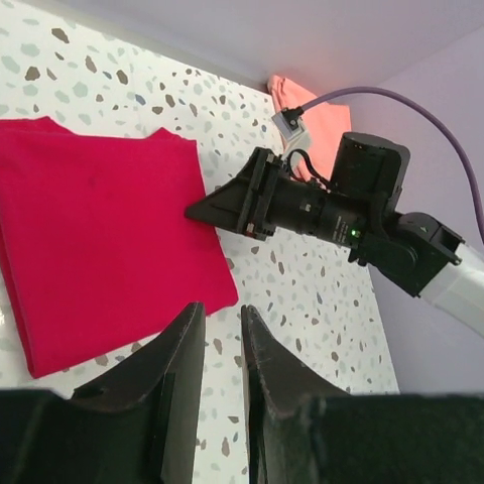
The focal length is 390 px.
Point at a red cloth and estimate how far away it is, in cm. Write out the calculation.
Pixel: (103, 259)
Opposite edges: (76, 135), (136, 339)
Span in the image = √((136 − 76)² + (339 − 135)²) = 213 px
Actual span ≈ 21.6 cm
Distance from the camera = focal length × actual span / span in the image = 390 × 21.6 / 213 = 39.5 cm
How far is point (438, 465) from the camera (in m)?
0.030
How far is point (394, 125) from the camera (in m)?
0.822
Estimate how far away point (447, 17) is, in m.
0.663
